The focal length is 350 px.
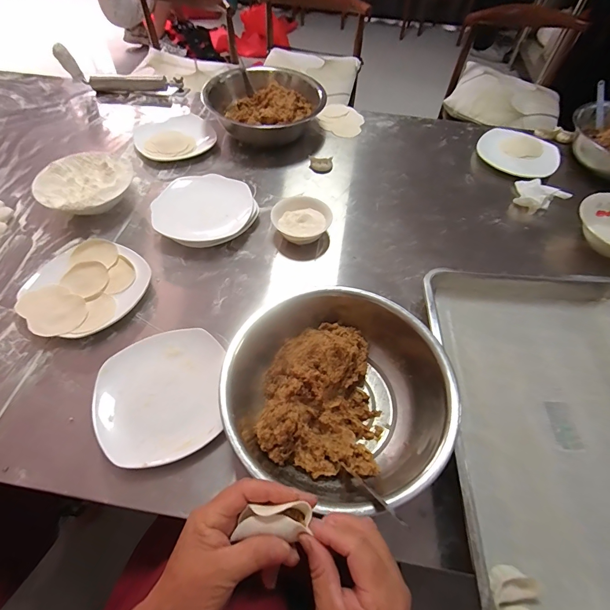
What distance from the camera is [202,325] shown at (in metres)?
0.561

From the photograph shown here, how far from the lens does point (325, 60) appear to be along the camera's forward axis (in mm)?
1265

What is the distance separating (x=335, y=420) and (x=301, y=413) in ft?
0.164

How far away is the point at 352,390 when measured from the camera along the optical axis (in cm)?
48.6

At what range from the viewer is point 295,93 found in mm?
818

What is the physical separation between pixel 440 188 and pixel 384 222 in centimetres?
18.0

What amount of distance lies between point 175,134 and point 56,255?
14.95 inches

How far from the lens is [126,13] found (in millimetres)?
2101

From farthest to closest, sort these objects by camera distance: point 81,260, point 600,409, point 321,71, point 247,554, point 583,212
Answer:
point 321,71 → point 583,212 → point 81,260 → point 600,409 → point 247,554

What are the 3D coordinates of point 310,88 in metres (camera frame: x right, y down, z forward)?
(0.013, -0.503, 0.810)

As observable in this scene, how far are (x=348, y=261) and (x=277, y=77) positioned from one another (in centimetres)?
52.2

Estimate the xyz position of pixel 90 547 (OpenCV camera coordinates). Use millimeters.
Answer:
(-519, 585, 844)

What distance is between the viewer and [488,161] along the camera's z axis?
32.00 inches

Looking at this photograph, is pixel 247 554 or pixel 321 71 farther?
pixel 321 71

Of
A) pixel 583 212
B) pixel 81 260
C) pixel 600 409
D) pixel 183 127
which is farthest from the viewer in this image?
pixel 183 127

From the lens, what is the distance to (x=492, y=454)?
0.457m

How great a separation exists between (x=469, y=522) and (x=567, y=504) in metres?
0.155

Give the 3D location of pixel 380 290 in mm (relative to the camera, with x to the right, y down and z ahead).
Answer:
(130, -26, 605)

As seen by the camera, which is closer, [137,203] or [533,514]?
[533,514]

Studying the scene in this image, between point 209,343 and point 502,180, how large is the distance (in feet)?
2.374

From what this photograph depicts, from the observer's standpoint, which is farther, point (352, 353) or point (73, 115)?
point (73, 115)

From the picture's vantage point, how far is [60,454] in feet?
1.428

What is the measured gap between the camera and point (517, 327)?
56.8 cm
